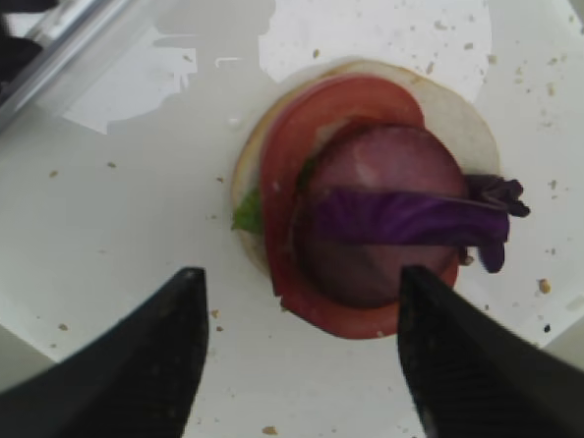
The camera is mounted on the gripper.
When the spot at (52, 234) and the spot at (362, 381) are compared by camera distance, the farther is the spot at (362, 381).
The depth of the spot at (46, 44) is 15.0 centimetres.
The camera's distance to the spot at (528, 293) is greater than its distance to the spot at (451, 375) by 12.8 centimetres.
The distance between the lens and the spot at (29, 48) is 14.3 centimetres.
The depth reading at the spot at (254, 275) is 19.3 centimetres.
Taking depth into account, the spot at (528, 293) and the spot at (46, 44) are 21.1 centimetres apart.
